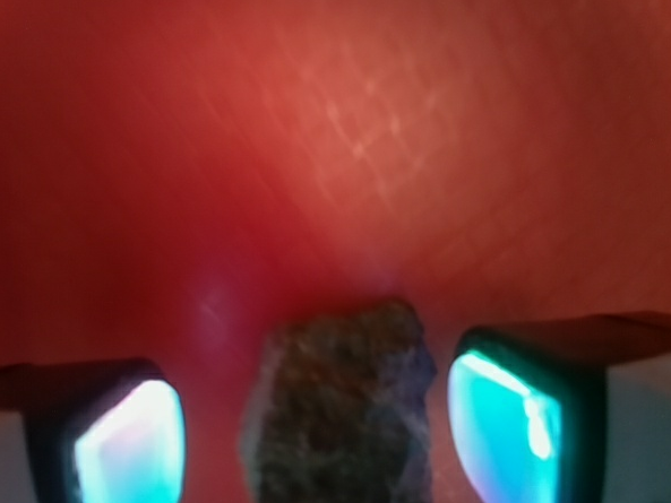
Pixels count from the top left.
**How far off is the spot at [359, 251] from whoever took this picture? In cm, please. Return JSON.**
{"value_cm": 7.5}

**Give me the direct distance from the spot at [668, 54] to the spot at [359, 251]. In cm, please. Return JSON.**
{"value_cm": 8.2}

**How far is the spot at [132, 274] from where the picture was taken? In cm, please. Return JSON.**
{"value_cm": 7.0}

